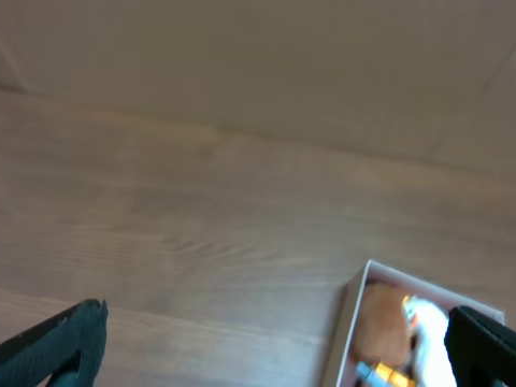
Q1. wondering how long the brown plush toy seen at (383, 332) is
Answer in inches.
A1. 3.8 inches

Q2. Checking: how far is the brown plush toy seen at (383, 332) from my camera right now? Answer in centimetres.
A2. 43.1 centimetres

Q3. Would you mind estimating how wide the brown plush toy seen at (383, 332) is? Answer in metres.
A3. 0.068 metres

